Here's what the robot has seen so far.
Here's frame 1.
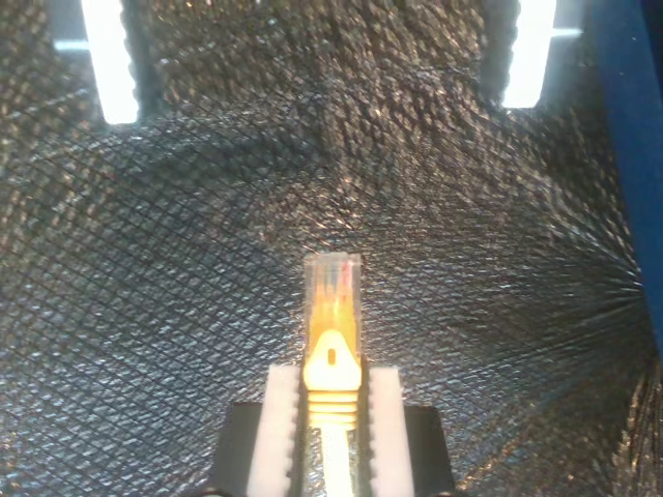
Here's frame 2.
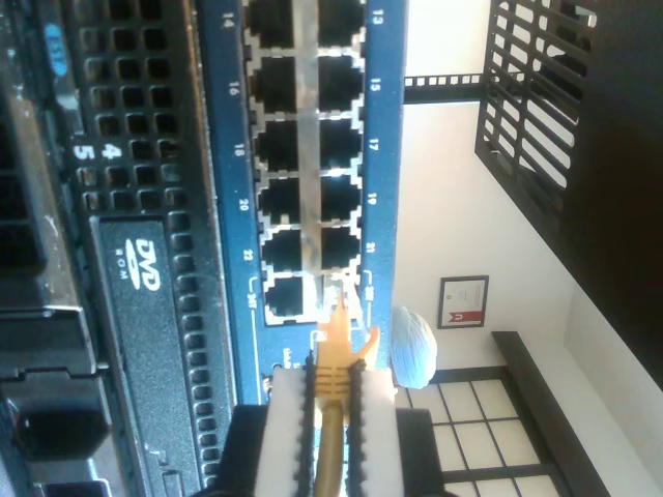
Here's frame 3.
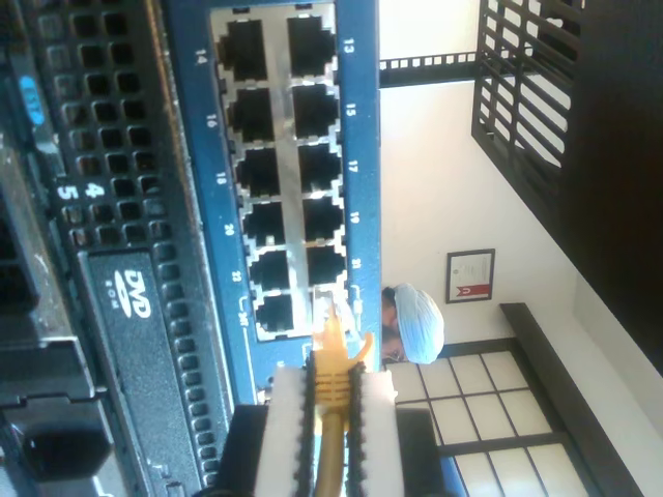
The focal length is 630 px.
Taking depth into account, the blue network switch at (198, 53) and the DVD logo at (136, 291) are 2.2 inches apart.
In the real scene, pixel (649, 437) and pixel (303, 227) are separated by 163.6 inches, point to point.
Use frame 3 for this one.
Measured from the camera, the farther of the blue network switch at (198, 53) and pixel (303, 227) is pixel (303, 227).
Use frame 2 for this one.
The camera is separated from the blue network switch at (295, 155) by 5.9 inches.
